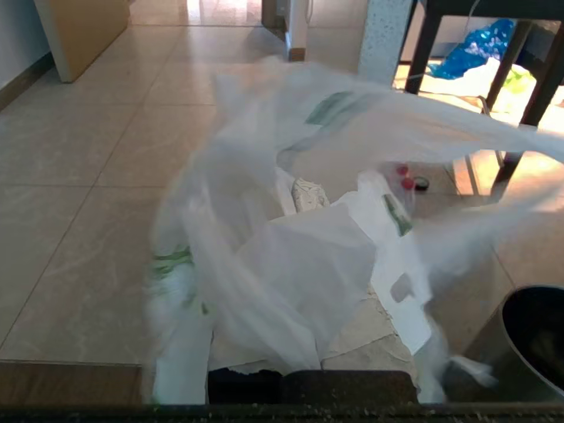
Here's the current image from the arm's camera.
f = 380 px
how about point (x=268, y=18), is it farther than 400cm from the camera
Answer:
No.
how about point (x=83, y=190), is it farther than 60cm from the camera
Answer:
Yes.
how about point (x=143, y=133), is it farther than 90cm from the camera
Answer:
Yes.
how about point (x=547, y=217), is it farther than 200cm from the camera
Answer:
No.
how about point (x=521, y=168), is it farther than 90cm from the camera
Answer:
Yes.
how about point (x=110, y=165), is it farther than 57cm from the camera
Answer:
Yes.
